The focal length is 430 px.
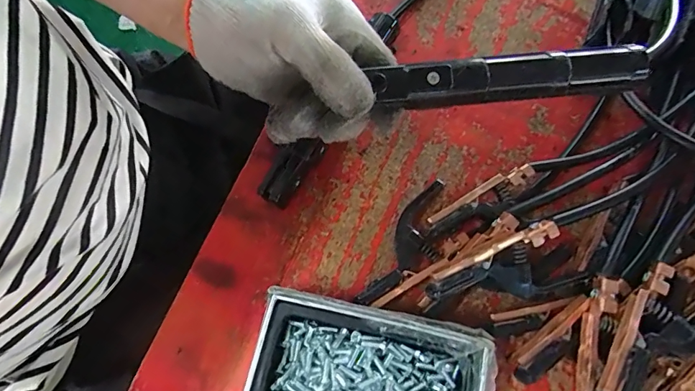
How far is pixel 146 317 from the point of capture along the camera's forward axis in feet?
1.212

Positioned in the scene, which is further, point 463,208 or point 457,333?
point 463,208

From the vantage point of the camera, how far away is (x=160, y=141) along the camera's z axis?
0.427 meters

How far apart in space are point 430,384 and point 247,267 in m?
0.162

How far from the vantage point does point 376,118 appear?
0.950ft

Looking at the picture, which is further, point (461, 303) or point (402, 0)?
point (402, 0)

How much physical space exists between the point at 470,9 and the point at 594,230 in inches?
9.22

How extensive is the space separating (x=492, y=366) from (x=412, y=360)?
54 mm

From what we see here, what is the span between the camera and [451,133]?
37.7 cm

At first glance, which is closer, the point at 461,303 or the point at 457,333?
the point at 457,333

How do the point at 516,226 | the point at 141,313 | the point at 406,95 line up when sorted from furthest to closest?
the point at 141,313 > the point at 516,226 > the point at 406,95

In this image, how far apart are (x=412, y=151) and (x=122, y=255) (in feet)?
0.834

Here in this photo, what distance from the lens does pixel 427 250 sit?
0.332m

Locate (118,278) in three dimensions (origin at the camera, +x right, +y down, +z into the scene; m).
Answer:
(-0.186, 0.068, 0.354)

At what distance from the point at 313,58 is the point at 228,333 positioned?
0.689 ft

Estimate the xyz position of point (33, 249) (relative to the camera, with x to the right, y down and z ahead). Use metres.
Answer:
(-0.192, 0.033, 0.267)

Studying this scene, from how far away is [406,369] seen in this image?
0.992ft

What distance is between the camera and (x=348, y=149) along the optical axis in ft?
1.217

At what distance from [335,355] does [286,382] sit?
0.124 ft

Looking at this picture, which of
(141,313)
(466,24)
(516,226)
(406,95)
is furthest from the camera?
(466,24)

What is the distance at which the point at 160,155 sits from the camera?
0.428m

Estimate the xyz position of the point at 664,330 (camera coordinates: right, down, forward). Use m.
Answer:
(0.197, 0.084, 0.266)

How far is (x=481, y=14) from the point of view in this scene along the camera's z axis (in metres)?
0.415
